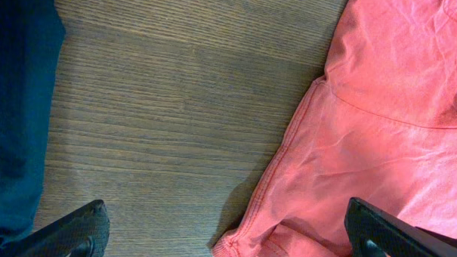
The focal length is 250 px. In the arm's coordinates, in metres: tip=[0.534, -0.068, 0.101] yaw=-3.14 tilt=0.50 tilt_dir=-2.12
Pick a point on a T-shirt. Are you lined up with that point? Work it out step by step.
T-shirt: at (375, 147)
Where the gripper would land: (190, 162)
Offset right in the picture ≈ 0.185 m
Offset up in the picture ≈ 0.009 m
Picture right, in the arm's axes = (cos(yaw), sin(yaw)) = (cos(-3.14), sin(-3.14)) = (-1.000, -0.002)
Picture up, in the arm's axes = (-sin(yaw), cos(yaw)) = (0.002, -1.000)
Move = offset right · picture right + offset up · picture up = 0.185 · (-1.000, -0.002) + 0.009 · (0.002, -1.000) = (-0.185, -0.009) m
New position = tip + move = (0.534, -0.068) + (-0.185, -0.009) = (0.349, -0.077) m
Distance to move = √((-0.185)² + (-0.009)²) = 0.185 m
Lined up (within 0.02 m)? 0.185 ≥ 0.02, so no
